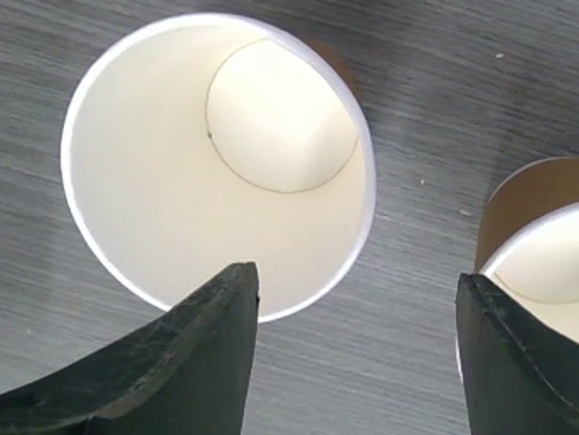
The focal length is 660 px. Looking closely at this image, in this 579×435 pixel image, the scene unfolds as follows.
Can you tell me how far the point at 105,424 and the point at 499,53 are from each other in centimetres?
21.6

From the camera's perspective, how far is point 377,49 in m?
0.250

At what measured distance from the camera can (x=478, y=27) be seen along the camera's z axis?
0.240 meters

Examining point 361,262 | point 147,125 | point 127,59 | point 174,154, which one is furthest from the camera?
point 361,262

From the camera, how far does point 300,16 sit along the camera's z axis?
0.252 metres

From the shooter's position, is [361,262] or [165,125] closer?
[165,125]

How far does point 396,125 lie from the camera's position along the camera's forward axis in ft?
0.848

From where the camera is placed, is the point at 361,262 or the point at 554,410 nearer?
the point at 554,410

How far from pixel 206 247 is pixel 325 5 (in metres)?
0.102

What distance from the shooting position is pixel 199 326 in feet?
0.350

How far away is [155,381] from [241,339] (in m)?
0.049

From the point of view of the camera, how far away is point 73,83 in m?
0.279

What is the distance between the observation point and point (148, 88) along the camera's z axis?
0.210 m

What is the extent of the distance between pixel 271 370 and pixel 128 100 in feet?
0.516

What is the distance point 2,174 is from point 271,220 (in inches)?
5.05

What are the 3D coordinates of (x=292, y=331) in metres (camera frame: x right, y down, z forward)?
(0.002, 0.051, 0.300)

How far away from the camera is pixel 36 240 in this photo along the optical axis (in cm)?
30.9

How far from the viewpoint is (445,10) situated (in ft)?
0.787

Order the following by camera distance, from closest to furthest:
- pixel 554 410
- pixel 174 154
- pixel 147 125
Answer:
pixel 554 410 < pixel 147 125 < pixel 174 154

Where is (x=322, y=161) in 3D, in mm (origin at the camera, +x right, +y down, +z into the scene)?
(14, -23, 266)

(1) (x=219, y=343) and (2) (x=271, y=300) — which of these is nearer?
(1) (x=219, y=343)

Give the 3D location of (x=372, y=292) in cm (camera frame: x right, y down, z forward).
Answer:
(3.7, 3.3, 28.6)

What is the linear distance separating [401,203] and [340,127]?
0.133ft
